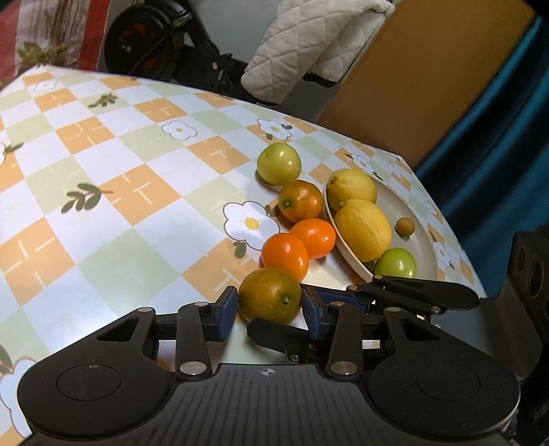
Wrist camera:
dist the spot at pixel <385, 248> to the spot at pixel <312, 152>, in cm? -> approx 20.2 centimeters
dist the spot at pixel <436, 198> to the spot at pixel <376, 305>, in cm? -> approx 61.6 centimeters
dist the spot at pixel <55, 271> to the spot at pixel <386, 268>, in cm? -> approx 28.0 centimeters
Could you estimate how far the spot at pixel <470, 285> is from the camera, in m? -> Roughly 0.372 meters.
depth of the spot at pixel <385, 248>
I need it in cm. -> About 23.2 centimeters.
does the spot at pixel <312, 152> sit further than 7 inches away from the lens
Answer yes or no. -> Yes.
